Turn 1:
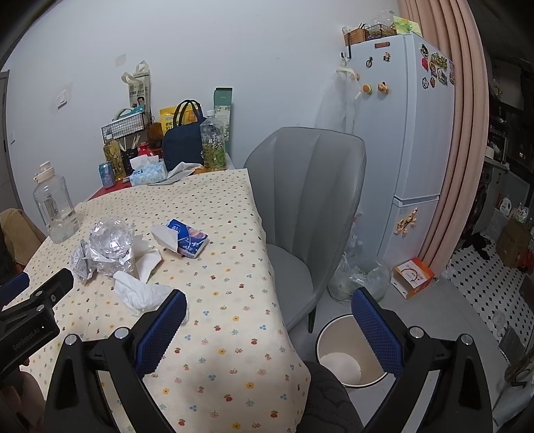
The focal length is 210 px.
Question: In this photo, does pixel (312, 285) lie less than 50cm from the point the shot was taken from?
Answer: no

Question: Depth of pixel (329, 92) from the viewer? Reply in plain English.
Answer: Somewhere near 105.7cm.

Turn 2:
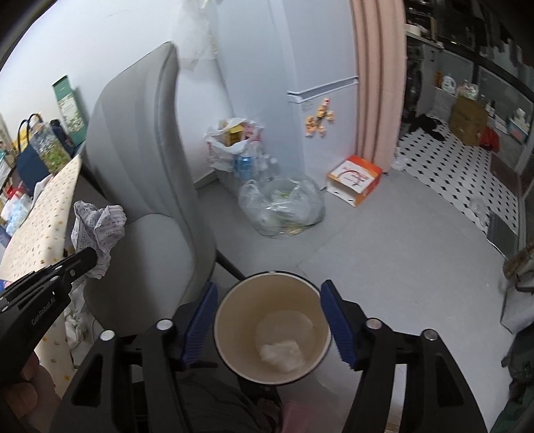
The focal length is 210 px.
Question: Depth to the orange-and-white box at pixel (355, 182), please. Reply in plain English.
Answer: Estimated at 98.1cm.

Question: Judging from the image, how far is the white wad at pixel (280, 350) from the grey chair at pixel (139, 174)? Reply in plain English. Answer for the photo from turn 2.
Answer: About 65.2cm, straight-line.

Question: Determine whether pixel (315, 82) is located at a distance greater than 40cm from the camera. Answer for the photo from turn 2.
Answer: yes

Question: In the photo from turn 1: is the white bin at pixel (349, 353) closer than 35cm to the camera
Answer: no

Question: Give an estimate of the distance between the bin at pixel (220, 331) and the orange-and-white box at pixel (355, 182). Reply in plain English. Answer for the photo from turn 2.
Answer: Close to 91.2cm.

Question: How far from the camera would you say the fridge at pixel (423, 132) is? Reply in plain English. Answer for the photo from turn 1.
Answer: About 71.5cm from the camera.

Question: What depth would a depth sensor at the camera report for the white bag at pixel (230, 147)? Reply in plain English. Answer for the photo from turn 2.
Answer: It's roughly 92.0cm from the lens.

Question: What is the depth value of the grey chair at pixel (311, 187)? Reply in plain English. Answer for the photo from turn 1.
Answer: I'd say 67.6cm.

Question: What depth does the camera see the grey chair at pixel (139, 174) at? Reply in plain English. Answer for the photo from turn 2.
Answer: Around 50.8cm.

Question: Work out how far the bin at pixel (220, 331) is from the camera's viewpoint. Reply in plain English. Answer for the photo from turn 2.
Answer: I'd say 38.4cm.

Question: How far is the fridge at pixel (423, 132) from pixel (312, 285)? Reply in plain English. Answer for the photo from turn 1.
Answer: Estimated: 86.6cm.

